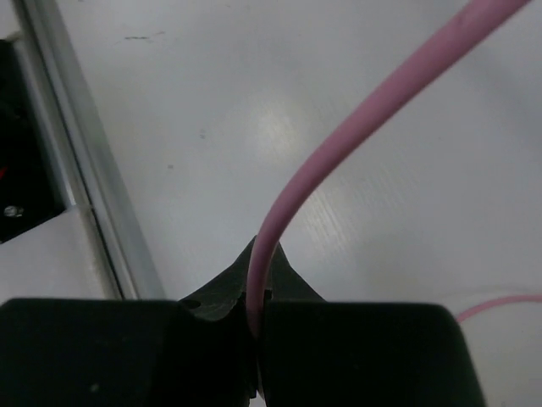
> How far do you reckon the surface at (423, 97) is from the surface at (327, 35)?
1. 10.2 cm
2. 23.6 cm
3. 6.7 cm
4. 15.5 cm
1.
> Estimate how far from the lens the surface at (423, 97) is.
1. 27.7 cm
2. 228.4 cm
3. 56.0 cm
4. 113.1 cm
1.
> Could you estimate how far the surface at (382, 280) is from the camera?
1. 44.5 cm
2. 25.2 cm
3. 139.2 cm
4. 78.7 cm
2.
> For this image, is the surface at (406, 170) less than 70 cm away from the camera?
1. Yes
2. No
1.
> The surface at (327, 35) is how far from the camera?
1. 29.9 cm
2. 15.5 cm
1.
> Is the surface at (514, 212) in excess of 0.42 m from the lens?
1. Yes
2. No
2.
